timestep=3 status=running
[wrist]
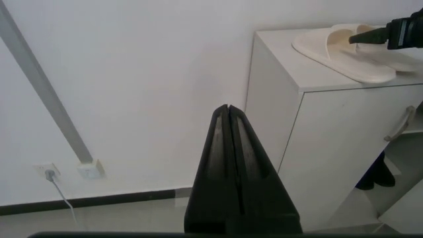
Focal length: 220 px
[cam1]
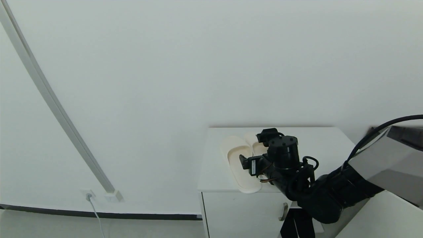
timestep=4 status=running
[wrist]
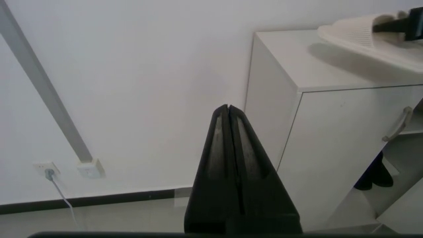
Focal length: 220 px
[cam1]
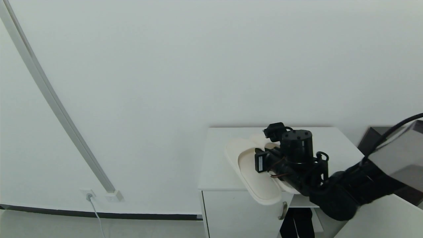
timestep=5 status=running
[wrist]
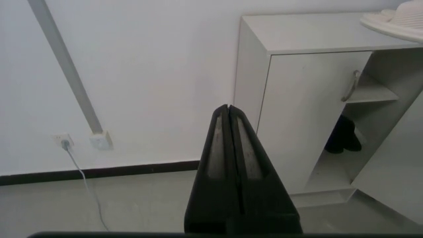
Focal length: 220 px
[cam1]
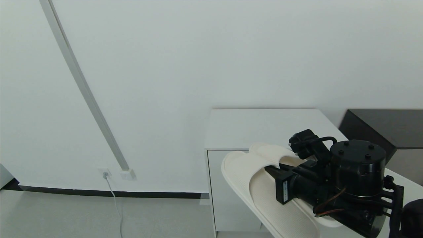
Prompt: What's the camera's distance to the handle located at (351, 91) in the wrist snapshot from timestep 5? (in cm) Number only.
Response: 56.2

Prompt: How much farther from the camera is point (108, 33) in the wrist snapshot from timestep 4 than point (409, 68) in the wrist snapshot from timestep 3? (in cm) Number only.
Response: 16.2

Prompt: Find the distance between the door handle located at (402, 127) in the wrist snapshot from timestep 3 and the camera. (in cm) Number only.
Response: 43.4

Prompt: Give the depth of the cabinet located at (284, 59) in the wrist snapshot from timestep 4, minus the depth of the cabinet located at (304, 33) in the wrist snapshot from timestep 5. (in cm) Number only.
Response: -11.5

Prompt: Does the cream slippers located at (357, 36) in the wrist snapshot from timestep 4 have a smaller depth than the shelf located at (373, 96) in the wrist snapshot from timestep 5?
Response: Yes.

